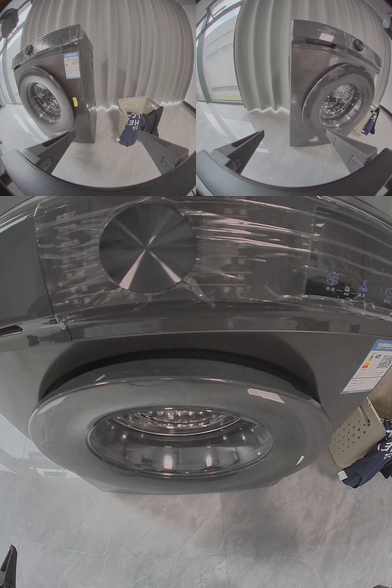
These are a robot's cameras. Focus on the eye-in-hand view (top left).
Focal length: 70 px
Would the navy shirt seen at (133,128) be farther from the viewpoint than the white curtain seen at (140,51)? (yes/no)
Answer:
No
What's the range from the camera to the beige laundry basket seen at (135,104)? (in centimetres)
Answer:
64.7cm
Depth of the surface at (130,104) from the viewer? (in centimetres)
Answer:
63.8cm
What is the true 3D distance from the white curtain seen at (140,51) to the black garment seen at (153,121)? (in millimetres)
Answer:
803mm
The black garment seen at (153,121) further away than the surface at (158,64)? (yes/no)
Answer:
No
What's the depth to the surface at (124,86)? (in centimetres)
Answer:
84.0cm
